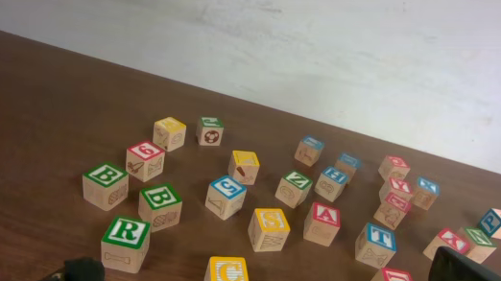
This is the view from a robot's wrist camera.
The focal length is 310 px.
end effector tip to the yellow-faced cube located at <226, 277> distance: 15.7 cm
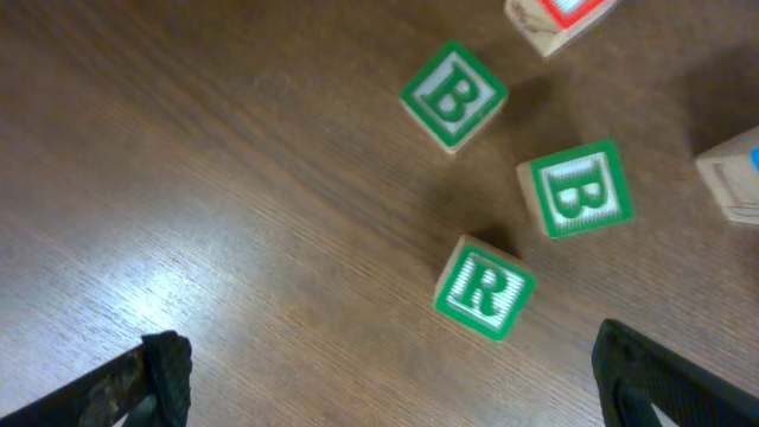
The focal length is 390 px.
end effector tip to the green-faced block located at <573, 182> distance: 9.5 cm
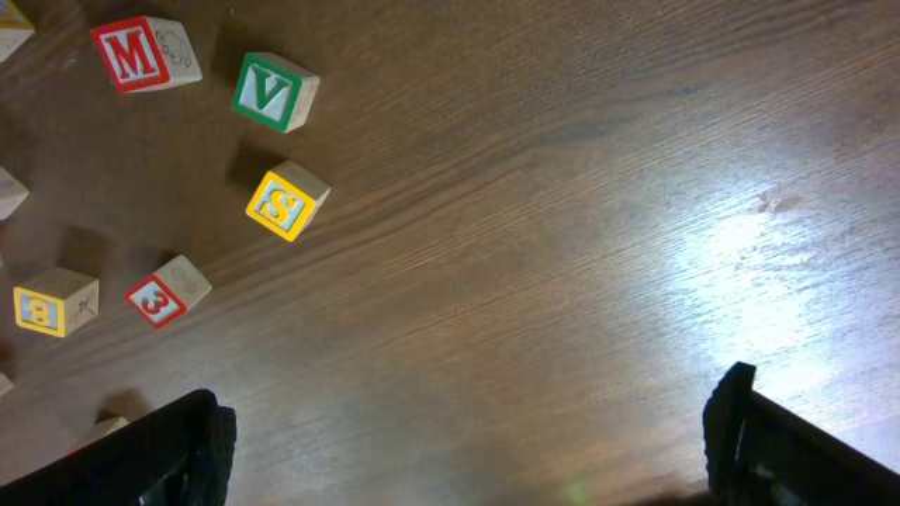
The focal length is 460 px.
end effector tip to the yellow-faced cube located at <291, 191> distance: 18.7 cm
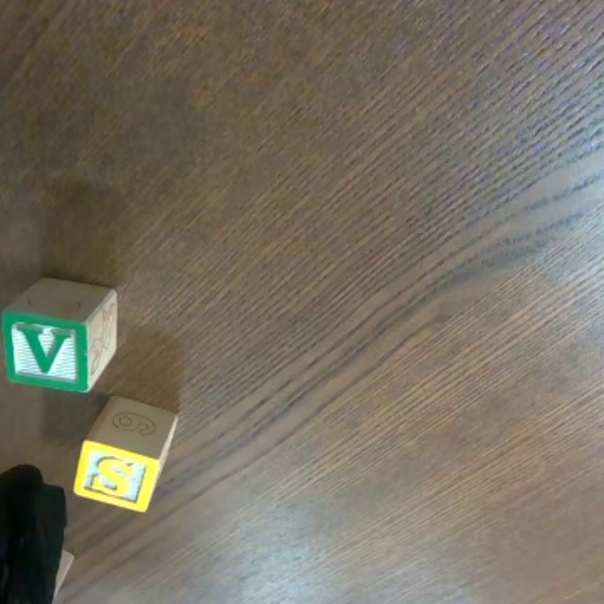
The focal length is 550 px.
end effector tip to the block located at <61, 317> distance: 13.2 cm
